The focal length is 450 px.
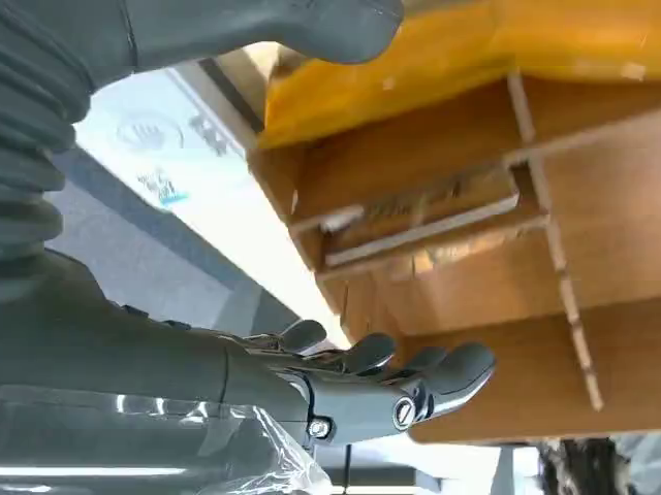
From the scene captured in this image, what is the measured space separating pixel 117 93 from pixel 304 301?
24.7 centimetres

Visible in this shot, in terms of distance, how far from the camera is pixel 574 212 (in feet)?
0.632

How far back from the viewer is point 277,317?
1.172 m

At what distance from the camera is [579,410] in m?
0.197

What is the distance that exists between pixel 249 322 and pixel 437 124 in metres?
1.098

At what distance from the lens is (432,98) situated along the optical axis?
0.499 ft

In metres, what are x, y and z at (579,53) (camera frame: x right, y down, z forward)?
(0.072, -0.056, 0.124)

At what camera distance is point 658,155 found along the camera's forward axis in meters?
0.170

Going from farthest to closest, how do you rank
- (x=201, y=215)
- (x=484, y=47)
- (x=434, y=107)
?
(x=201, y=215) > (x=434, y=107) > (x=484, y=47)

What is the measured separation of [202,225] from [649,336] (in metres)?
0.278

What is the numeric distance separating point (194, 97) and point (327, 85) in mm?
67

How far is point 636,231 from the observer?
0.623 feet

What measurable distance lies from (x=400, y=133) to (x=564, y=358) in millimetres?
138

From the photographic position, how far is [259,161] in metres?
0.181

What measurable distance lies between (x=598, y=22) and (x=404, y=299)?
162 mm

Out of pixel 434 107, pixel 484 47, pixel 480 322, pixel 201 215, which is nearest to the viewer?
pixel 484 47

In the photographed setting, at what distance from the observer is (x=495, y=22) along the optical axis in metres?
0.138

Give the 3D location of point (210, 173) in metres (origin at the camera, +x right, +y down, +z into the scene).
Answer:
(-0.064, -0.039, 0.242)

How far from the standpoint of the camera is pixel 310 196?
0.628ft

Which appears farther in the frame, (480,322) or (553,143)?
(480,322)

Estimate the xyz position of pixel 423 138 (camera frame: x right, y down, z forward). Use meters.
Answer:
(0.037, -0.042, 0.172)

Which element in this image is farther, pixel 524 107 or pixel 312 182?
pixel 312 182
